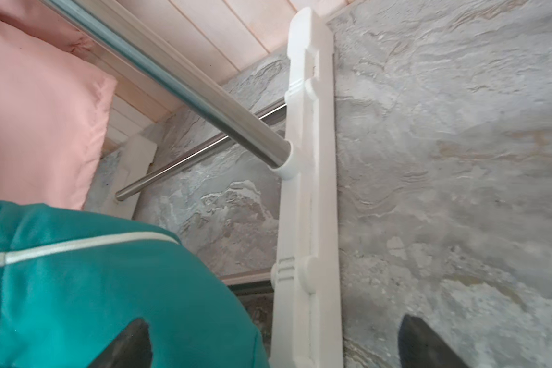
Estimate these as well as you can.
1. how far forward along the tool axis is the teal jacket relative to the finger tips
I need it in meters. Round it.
About 0.02 m along the axis.
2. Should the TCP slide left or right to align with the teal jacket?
Left.
